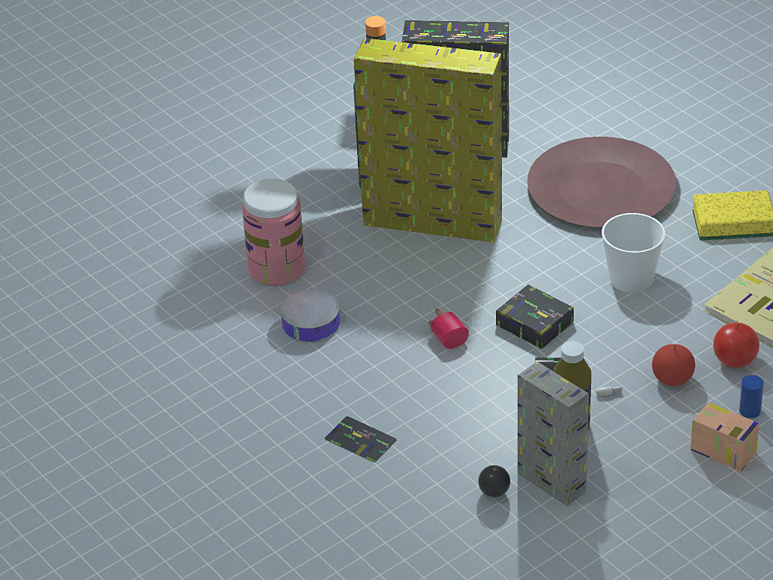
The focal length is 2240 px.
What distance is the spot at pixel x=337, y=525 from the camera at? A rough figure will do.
3.0 meters from the camera.

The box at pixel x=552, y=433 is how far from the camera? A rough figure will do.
Somewhere near 2.9 meters.

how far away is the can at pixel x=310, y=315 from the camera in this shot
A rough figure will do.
About 3.2 meters.

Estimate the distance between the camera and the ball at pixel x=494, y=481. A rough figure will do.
Roughly 3.0 meters.

